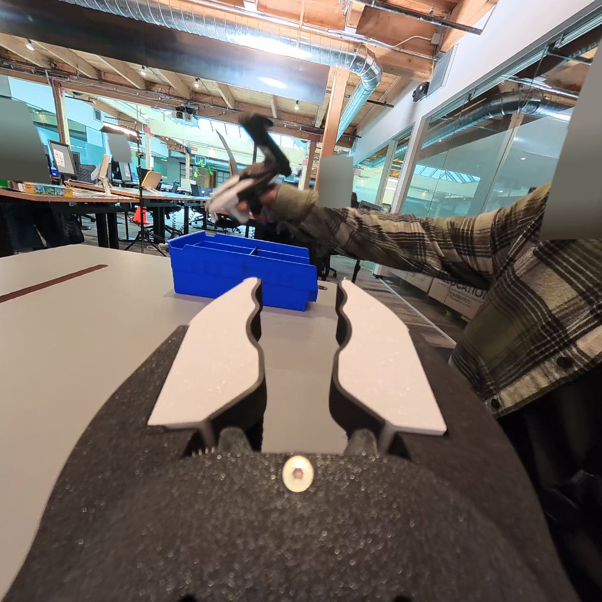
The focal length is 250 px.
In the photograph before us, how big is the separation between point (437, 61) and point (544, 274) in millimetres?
4469

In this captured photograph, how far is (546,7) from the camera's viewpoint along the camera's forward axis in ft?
6.257

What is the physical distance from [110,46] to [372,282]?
4924 millimetres

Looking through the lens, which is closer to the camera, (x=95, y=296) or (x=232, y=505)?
(x=232, y=505)

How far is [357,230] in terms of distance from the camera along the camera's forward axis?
489 mm

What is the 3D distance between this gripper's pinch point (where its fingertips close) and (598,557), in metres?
0.345

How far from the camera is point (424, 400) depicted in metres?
0.068

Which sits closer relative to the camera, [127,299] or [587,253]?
[587,253]

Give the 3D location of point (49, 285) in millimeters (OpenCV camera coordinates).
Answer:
(-438, -28, 440)

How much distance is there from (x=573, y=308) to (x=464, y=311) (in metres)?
2.941

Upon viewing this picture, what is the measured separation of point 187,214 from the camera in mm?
4620

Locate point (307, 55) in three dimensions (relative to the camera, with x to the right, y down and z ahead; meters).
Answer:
(0.075, -2.992, 3.080)

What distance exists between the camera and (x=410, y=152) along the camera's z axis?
3.735 m

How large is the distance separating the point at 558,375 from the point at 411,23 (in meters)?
4.574

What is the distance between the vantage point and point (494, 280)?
395mm

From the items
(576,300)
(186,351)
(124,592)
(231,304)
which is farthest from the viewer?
(576,300)

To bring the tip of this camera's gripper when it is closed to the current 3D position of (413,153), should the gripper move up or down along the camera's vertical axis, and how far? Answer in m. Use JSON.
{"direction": "up", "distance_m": 2.164}

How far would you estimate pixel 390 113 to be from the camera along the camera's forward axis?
4.541 metres

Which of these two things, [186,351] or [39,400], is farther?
[39,400]

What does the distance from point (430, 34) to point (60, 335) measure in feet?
15.711

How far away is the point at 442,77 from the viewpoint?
3.103 meters

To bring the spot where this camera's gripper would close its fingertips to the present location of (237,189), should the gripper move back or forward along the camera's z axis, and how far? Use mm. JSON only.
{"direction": "forward", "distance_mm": 294}

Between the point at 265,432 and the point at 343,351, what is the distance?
0.630 ft

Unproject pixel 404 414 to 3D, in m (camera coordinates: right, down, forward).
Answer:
(0.027, 0.029, 0.065)

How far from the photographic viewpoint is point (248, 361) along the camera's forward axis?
0.257 ft

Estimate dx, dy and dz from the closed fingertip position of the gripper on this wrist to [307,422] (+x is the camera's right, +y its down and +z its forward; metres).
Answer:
(0.008, 0.133, 0.112)

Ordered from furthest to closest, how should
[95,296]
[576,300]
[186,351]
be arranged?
1. [95,296]
2. [576,300]
3. [186,351]
